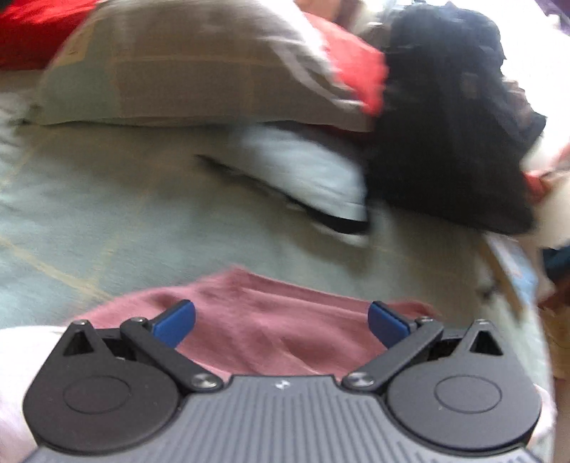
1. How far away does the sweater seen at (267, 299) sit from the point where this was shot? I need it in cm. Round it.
18 cm
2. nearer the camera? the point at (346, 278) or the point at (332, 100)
the point at (346, 278)
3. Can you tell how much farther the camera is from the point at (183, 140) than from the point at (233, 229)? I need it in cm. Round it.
4 cm
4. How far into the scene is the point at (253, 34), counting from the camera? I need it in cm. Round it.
24 cm
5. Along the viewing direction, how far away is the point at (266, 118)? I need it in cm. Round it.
29 cm
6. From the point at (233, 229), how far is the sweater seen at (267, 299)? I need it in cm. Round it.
7 cm
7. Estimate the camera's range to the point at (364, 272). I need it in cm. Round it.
25 cm
